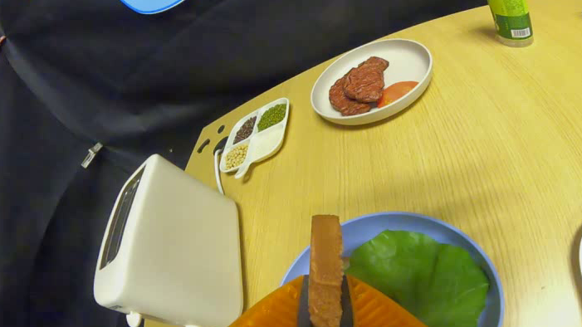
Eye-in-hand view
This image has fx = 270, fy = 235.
Question: What distance is point [299, 65] from the camera at? Give it in millimetres. Leave out the unit.
Answer: 619

Question: depth of point [173, 151]
Give it in millimetres. Leave out the unit.
Answer: 885

Question: What's the camera depth reading for point [412, 125]? Give it in millimetres. Leave out the unit.
Answer: 309

Question: Can you measure point [383, 153] to point [446, 163]? Give it in millimetres. Leave out the unit.
Answer: 82

Question: What's the camera depth reading for point [383, 153]? Give it in millimetres. Leave out the unit.
Answer: 312

Question: Straight-line distance, point [271, 2] to point [299, 65]? Give it in millimetres. Leave out the unit.
Answer: 193

